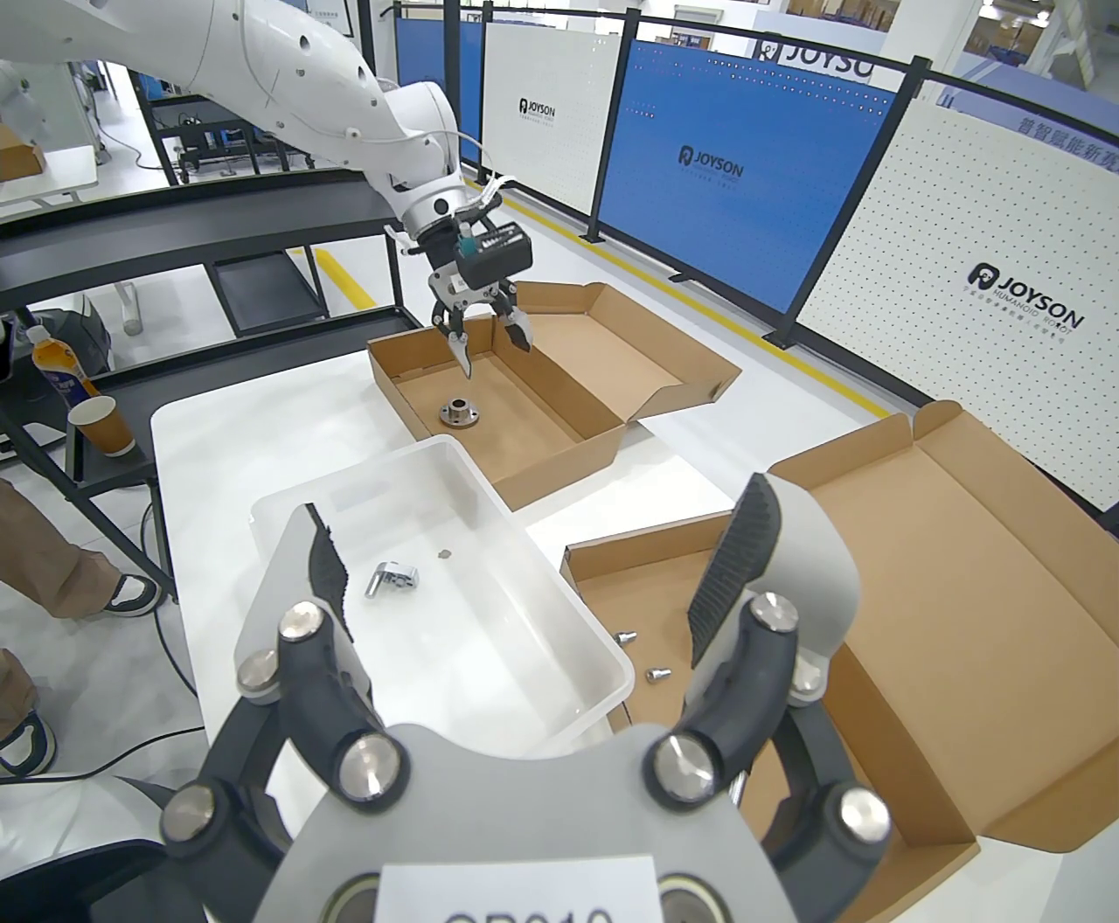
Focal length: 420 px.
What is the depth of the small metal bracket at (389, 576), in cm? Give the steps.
Physical span ~ 4.5 cm
Endpoints: (369, 581), (416, 570)
Span in the image = sqrt((416 - 369)**2 + (581 - 570)**2) = 48 px
Distance from the camera = focal length * physical span / span in the image = 420 * 4.5 / 48 = 39.4 cm
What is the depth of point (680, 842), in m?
0.051
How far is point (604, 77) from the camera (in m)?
2.108
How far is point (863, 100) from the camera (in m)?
1.392
